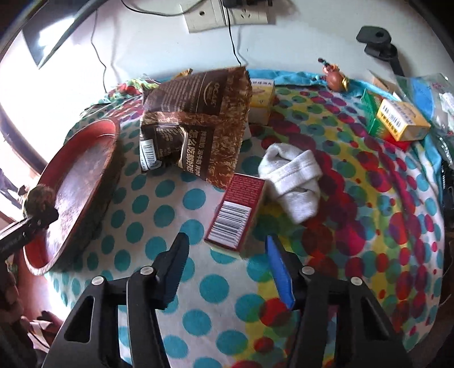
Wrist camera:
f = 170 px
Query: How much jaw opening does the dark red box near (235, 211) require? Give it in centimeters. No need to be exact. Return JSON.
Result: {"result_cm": 3}
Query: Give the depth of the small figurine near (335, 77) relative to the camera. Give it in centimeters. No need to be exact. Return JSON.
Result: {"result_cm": 22}
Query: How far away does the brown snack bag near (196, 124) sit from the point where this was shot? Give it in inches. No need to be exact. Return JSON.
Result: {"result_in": 5}
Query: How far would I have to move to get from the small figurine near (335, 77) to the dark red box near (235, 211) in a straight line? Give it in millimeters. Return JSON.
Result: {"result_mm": 307}
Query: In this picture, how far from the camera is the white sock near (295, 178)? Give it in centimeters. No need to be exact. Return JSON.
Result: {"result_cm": 13}
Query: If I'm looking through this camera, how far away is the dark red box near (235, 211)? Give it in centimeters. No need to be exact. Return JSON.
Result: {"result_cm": 13}
